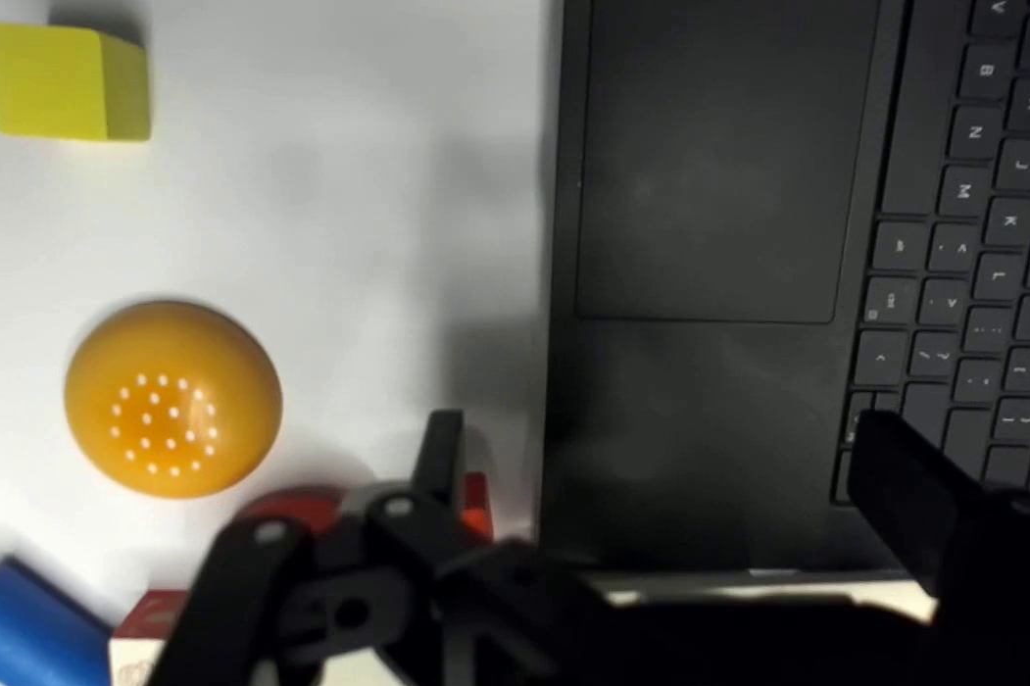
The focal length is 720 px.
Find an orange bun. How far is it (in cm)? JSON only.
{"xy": [173, 398], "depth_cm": 23.4}
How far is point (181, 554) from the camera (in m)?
0.267
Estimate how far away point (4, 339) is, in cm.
24.3
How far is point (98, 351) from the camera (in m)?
0.235
